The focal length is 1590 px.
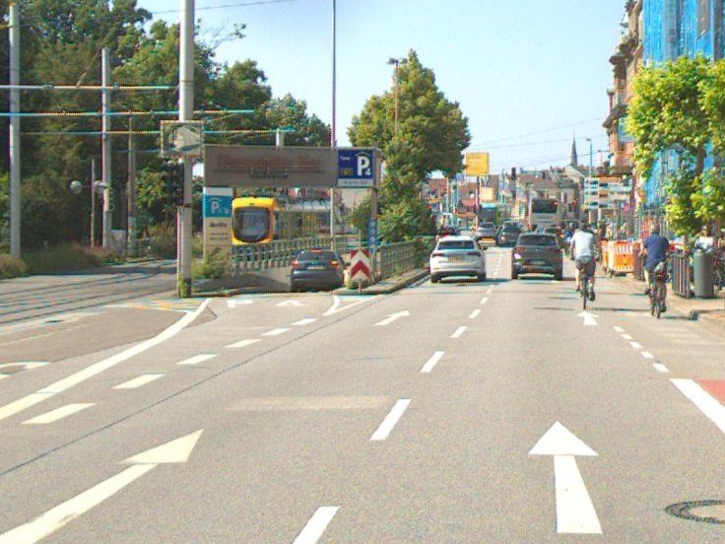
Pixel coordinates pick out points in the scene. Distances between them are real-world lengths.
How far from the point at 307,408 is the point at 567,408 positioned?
250 cm

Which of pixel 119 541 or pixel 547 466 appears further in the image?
pixel 547 466

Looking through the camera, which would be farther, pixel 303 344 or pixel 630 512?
pixel 303 344

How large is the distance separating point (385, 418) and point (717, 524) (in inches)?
229

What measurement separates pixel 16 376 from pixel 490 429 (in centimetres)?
869

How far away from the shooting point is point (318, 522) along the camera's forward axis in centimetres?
914

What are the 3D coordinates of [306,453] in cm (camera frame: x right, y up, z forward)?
(-40, -129, 1208)

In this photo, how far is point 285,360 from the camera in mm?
21621

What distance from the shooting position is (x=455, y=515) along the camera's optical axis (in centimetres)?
918

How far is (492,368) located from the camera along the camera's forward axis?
19049 millimetres

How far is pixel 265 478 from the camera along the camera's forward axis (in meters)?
11.0

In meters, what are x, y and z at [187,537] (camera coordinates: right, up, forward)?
(-0.92, -1.34, 8.68)

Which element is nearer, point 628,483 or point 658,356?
point 628,483

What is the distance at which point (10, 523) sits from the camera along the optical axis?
376 inches

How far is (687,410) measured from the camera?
47.9 feet

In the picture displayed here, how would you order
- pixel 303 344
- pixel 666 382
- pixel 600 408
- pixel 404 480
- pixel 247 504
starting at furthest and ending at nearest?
1. pixel 303 344
2. pixel 666 382
3. pixel 600 408
4. pixel 404 480
5. pixel 247 504

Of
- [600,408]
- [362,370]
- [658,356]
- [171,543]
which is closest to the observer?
[171,543]

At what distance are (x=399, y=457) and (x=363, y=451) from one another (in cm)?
48

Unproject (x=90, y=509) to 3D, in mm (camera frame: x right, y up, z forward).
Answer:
(-1638, -1369, 10014)

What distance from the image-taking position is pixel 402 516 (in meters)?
9.23

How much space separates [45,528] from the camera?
30.7 feet

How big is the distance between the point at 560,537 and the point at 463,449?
11.8 ft

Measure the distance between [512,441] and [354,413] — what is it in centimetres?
265
